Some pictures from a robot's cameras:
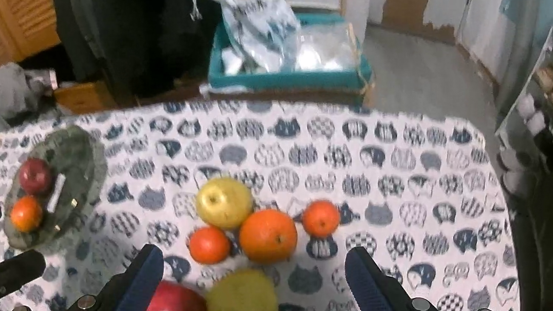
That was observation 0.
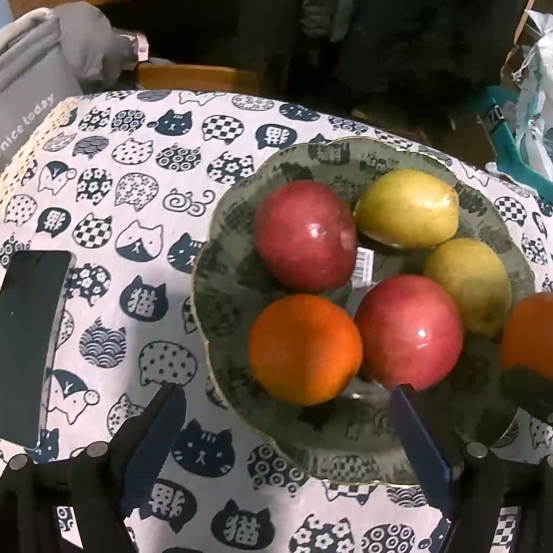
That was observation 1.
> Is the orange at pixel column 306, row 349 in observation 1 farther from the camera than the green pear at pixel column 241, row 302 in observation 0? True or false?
False.
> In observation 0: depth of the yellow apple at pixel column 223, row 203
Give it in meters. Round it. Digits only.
0.26
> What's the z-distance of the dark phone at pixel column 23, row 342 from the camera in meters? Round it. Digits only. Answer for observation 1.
0.17
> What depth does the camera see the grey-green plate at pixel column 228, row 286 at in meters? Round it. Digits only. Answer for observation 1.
0.21
